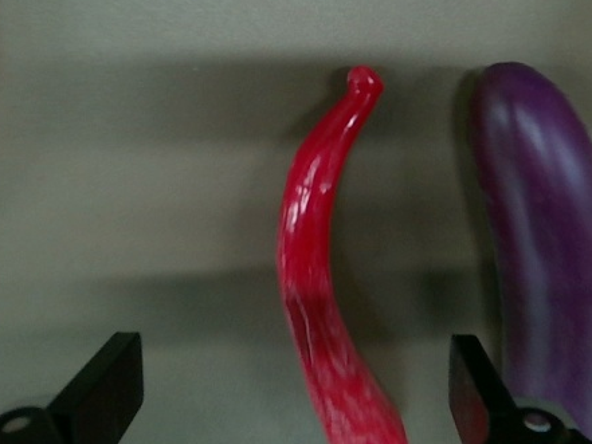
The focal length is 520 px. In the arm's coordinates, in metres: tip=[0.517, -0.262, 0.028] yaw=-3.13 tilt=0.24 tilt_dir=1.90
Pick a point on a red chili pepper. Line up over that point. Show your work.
Red chili pepper: pixel (363, 425)
Where the gripper would land: (297, 319)
Error right in the image: about 0.023 m
Error up in the image: about -0.042 m
Image right, in the arm's axes = (cos(yaw), sin(yaw)) = (cos(-3.13), sin(-3.13)) = (-1.000, -0.012)
Image up, in the arm's axes = (-sin(yaw), cos(yaw)) = (0.012, -1.000)
Move = error right * image right + error up * image up = 0.023 * (-1.000, -0.012) + (-0.042) * (0.012, -1.000) = (-0.024, 0.042) m
Target = tip + move = (0.517, -0.262) + (-0.024, 0.042) = (0.493, -0.220) m
Length of the move = sqrt((-0.024)^2 + 0.042^2) = 0.048 m
Lined up already (within 0.02 m)? 0.048 >= 0.02, so no
